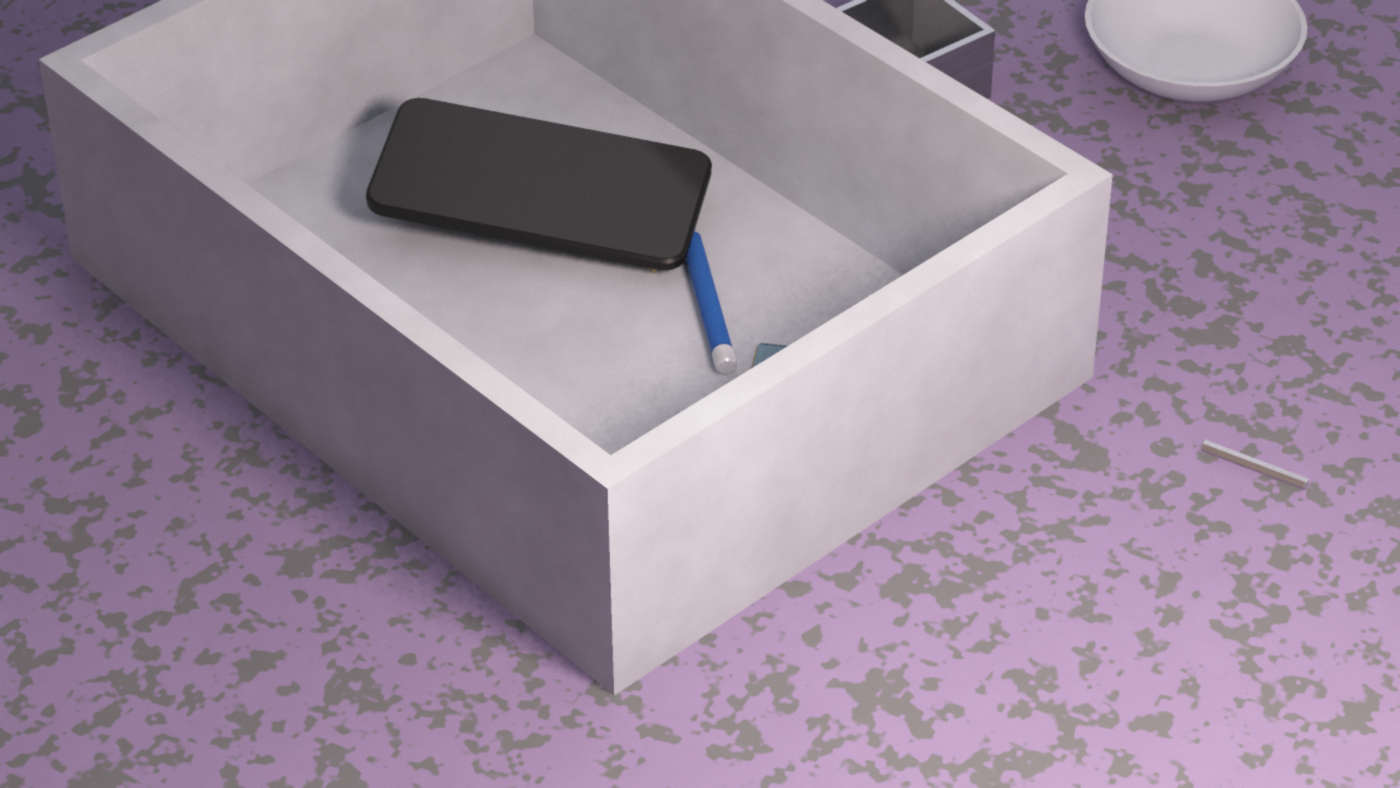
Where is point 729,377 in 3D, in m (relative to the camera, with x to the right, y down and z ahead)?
(0.014, -0.008, 1.561)

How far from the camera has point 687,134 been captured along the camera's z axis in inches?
67.00

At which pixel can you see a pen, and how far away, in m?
(710,307), 1.583 m

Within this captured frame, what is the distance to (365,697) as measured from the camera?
1412 mm

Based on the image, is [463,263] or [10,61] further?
[10,61]

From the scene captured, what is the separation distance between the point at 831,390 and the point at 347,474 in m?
0.240

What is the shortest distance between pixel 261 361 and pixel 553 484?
0.217m

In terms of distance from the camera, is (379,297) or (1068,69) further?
(1068,69)

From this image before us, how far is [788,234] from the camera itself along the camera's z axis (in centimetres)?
164.0

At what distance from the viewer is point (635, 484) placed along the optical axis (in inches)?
52.95

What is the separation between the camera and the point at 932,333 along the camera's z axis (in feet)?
4.743

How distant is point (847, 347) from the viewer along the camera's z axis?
1.404 m

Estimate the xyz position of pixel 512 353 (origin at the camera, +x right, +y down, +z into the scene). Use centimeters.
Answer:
(-8.9, -1.9, 157.4)

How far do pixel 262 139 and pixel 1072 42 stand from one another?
1.416 feet

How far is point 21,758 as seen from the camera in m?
1.387

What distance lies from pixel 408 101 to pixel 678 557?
0.369 m

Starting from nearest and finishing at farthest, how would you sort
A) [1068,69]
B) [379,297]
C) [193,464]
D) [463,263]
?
[379,297]
[193,464]
[463,263]
[1068,69]

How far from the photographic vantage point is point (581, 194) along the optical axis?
1.628 meters
